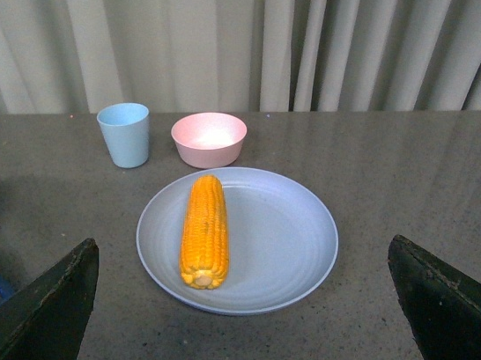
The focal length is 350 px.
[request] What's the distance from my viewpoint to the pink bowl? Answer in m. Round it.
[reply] About 0.60 m.
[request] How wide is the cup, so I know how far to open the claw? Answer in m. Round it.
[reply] Roughly 0.06 m.
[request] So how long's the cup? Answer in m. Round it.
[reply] Maybe 0.10 m.
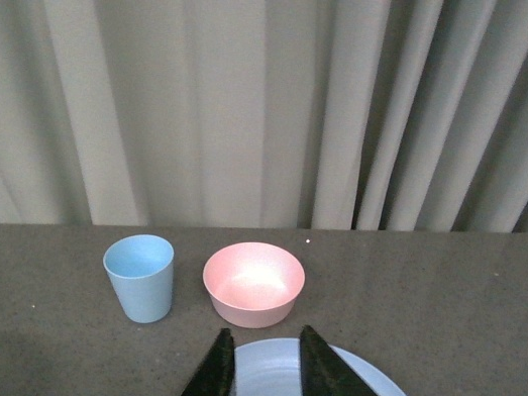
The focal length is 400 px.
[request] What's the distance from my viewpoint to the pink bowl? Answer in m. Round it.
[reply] About 0.52 m.
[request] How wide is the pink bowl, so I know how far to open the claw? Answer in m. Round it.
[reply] Roughly 0.11 m.
